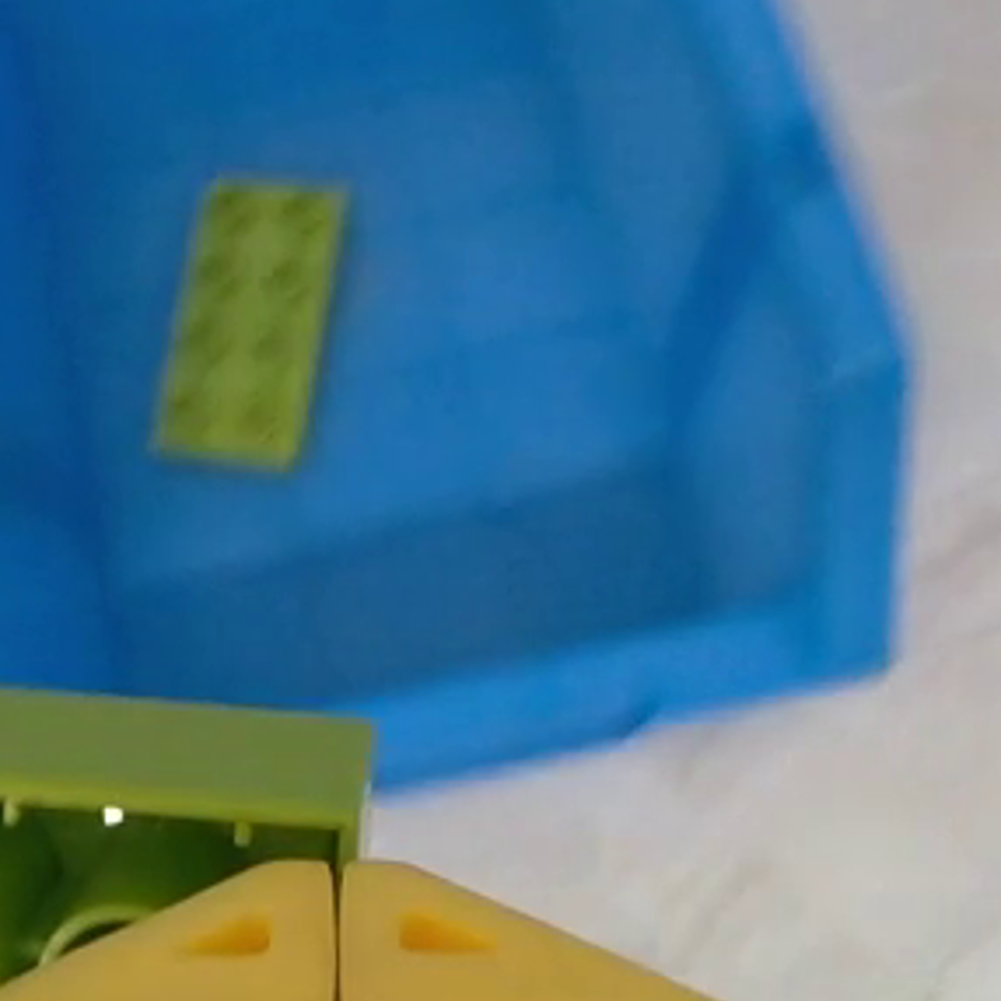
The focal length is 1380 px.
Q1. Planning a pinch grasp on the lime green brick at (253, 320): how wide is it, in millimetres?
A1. I'd say 34 millimeters.

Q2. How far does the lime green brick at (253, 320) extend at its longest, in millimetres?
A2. 65 millimeters end to end.

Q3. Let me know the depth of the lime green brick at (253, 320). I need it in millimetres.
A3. Roughly 302 millimeters.

